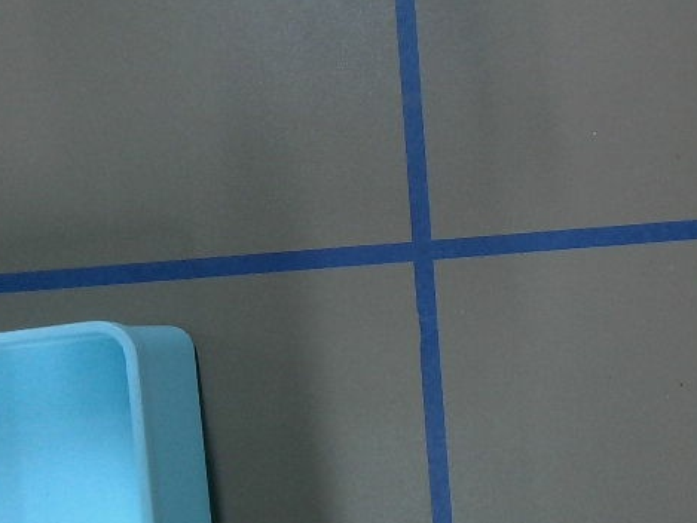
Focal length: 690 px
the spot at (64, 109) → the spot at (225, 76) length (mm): 86
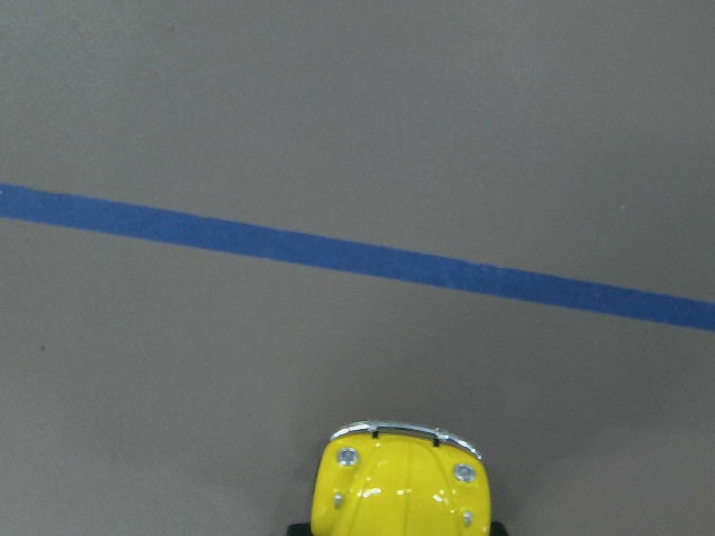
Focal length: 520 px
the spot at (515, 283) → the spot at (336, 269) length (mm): 61
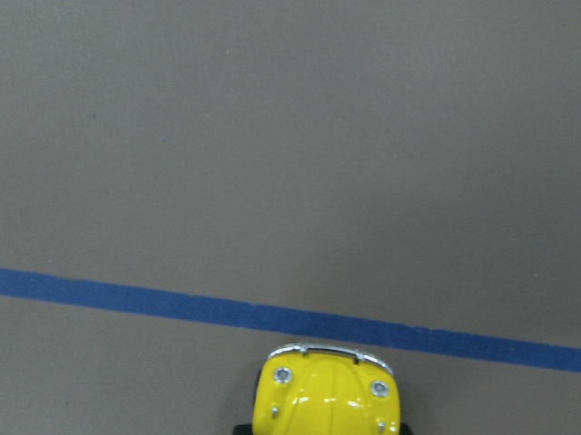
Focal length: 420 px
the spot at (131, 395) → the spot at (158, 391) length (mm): 10
